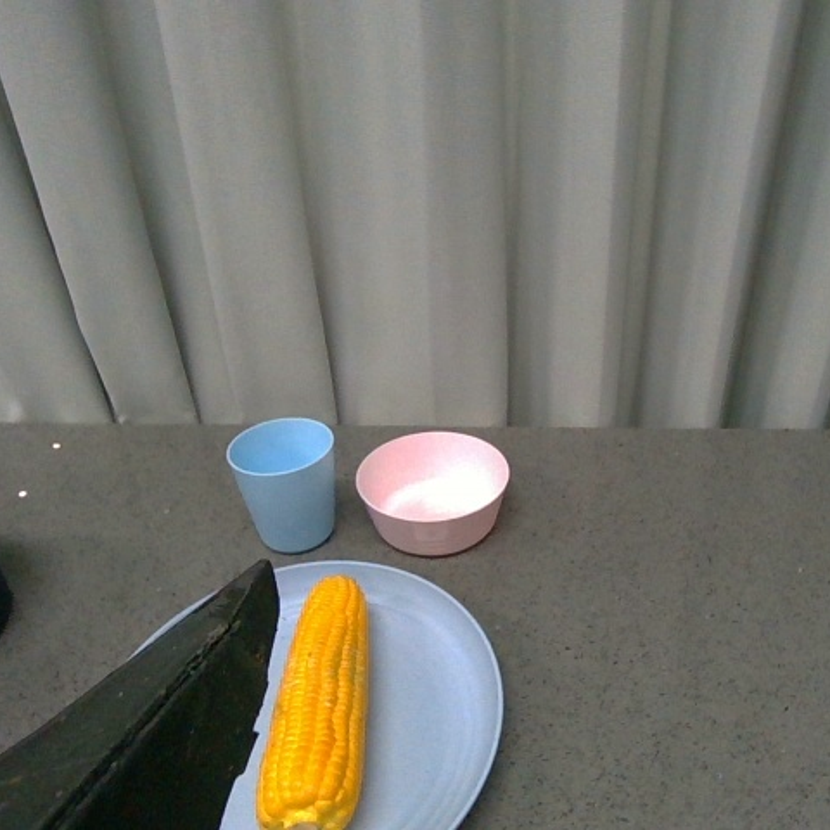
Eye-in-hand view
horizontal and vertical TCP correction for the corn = 10 cm left; 23 cm down
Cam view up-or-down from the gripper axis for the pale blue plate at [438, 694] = Down
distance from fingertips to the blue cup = 41 cm
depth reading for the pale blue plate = 40 cm
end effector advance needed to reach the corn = 16 cm
